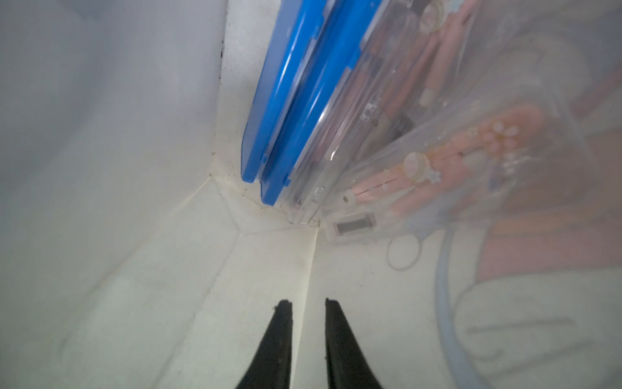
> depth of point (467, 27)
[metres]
Approx. 0.118 metres
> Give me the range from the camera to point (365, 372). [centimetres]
Approx. 6.0 centimetres
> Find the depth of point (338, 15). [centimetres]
Approx. 11.2 centimetres
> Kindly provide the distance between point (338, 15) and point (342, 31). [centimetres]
Approx. 0.8 centimetres
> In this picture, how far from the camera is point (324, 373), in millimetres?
Approx. 162 millimetres
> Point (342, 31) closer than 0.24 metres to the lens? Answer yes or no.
Yes
